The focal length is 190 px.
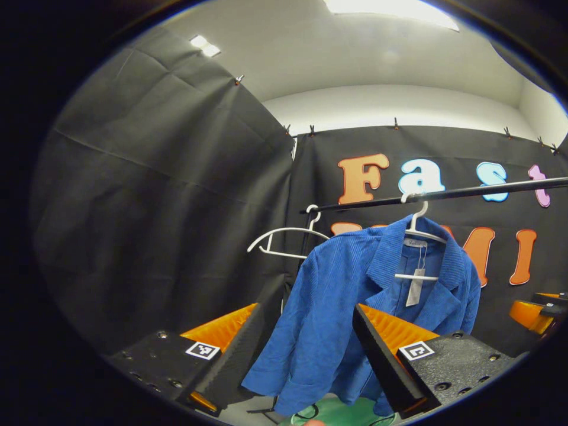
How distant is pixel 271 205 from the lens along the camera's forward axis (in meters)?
0.999

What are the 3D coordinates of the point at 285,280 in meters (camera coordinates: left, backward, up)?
(0.001, -1.030, -0.442)

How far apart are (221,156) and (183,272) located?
52.3 centimetres

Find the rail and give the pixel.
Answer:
[454,192]

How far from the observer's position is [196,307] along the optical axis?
60.0 centimetres

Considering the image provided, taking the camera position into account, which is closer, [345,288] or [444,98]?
[345,288]

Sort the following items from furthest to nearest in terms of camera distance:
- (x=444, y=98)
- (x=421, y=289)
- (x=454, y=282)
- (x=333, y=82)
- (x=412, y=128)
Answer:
1. (x=333, y=82)
2. (x=444, y=98)
3. (x=412, y=128)
4. (x=421, y=289)
5. (x=454, y=282)

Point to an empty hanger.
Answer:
[283, 239]

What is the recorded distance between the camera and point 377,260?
0.279m

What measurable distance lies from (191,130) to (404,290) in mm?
816

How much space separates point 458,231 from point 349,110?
167.7 cm

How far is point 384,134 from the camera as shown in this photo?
0.879 meters

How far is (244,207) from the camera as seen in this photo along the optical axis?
0.855 m

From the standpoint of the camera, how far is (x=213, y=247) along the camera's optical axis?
706 mm

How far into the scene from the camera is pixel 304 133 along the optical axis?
3.958ft

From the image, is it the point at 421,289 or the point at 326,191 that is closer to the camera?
the point at 421,289

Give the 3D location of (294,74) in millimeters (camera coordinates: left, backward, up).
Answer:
(-42, -1634, 1811)

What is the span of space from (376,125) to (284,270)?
1.119 metres

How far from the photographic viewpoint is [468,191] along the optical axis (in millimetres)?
207

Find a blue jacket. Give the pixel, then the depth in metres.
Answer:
[336,296], 0.301 metres
